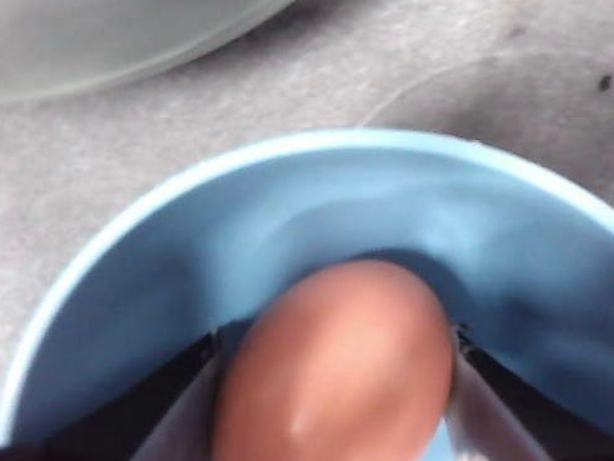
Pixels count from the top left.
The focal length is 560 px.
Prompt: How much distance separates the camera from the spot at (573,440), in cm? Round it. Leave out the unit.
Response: 8

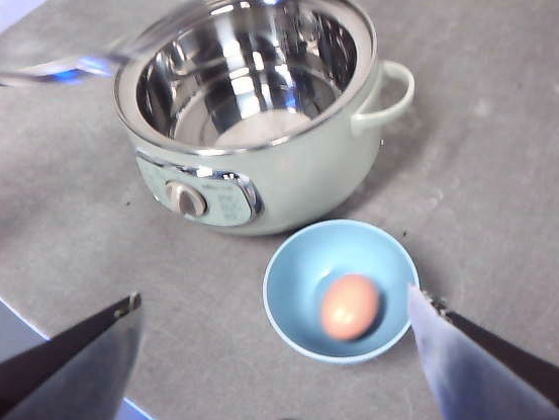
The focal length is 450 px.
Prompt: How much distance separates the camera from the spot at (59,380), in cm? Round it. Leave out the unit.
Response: 9

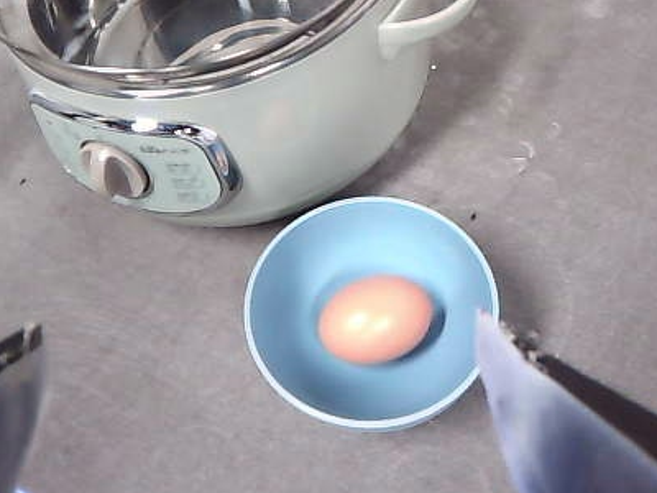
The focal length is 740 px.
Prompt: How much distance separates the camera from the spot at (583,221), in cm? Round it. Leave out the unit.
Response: 43

